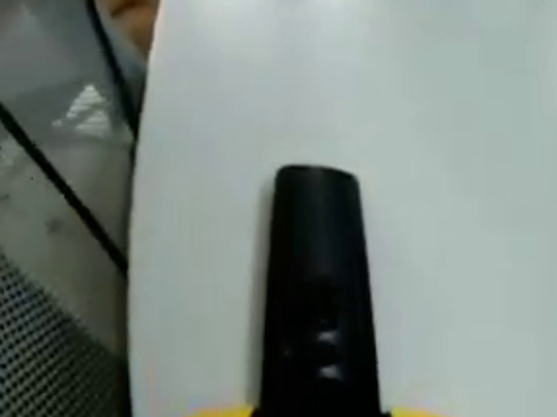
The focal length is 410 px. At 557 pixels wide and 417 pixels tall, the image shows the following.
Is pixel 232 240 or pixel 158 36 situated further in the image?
pixel 158 36

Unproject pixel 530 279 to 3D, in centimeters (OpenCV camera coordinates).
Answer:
(10.3, 3.0, 14.5)

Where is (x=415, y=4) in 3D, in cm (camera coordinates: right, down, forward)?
(12.0, -18.5, 32.4)

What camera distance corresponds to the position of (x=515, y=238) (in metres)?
0.159

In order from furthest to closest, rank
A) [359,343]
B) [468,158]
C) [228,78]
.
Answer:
[228,78]
[468,158]
[359,343]

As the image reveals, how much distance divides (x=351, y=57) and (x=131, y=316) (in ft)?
0.684

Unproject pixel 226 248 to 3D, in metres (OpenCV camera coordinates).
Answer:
(-0.021, 0.016, 0.164)

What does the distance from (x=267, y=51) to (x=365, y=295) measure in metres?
0.197

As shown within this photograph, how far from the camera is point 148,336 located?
14.0cm

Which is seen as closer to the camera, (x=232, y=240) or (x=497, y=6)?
(x=232, y=240)

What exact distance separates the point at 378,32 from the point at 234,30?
0.109 metres

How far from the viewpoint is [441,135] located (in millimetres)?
204

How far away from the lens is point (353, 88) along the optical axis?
0.234 meters

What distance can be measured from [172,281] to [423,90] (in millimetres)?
180

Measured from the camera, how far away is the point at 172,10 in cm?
32.7

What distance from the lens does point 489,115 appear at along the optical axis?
216mm

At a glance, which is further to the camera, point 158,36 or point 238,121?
point 158,36

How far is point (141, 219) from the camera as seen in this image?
0.575 feet

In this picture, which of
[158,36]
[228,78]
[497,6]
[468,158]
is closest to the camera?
[468,158]

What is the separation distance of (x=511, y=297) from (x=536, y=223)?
46 millimetres

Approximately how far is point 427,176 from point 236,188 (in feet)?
0.292

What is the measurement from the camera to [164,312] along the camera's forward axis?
14.6 centimetres

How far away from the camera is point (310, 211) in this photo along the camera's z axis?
138 mm
